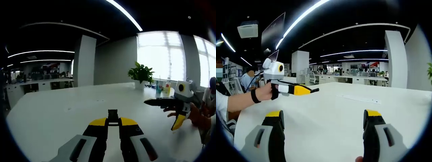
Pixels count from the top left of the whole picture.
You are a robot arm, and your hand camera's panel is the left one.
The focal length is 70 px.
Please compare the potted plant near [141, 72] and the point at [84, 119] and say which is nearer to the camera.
The point at [84, 119].
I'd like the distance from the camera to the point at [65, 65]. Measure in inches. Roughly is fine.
177 in.
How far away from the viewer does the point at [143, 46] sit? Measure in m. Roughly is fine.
2.15 m.
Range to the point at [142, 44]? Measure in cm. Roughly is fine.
216 cm.
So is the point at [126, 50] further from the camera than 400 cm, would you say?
No.
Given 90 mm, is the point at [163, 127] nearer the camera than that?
No.
